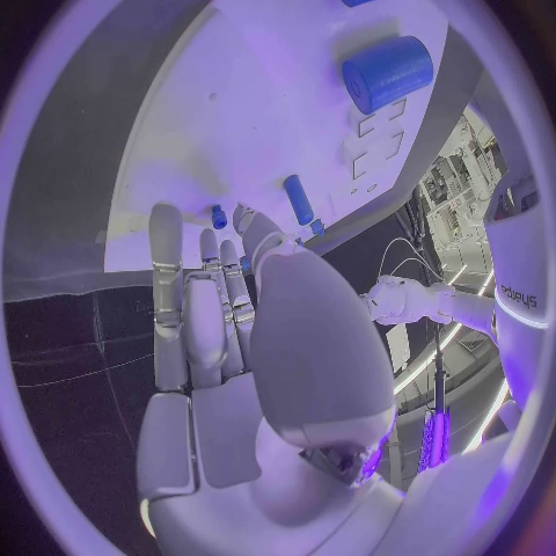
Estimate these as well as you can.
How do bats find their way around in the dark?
Many bats use echolocation, making high-pitched calls and listening for the echoes.
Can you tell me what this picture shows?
A fisheye view from a robot's wrist shows its pale mechanical hand reaching over a white board with several blue pieces on it, with part of a robot's body and another hand at the right.
The small peg at [219, 216] from the spot at pixel [322, 197], distance in centimetres? Digits only.
15.9
If I drew a straight line from the spot at pixel [206, 172] to the spot at pixel [367, 219], how long would it be in centimetres? Digits only.
58.0
The spot at pixel [264, 159] — depth in centimetres? Digits only.
11.7
Is the spot at pixel [322, 197] more remote from the camera than the small peg at [219, 216]? (Y/N)
Y
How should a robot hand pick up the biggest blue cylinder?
Wrap the fingers around its curved side and grip firmly enough that it doesn't roll away.
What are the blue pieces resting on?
A white board.
